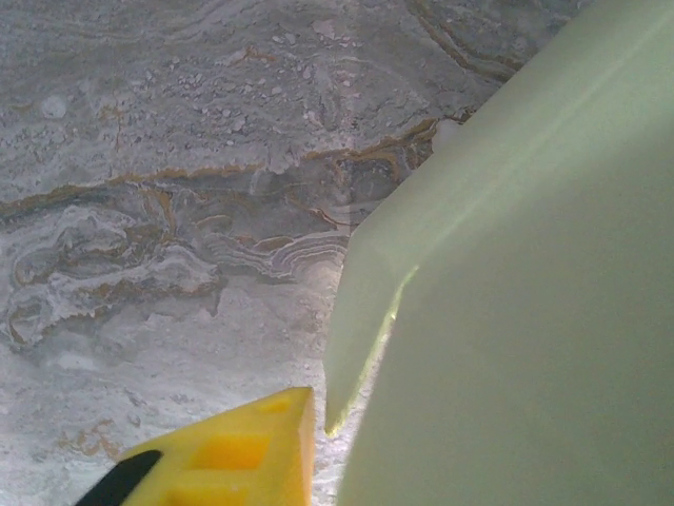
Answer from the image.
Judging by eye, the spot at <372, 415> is 18.4 cm from the camera.
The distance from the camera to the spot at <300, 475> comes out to 7.5 cm.
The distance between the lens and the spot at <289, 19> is 18.4 cm.
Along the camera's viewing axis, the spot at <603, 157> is 18.4 cm out.
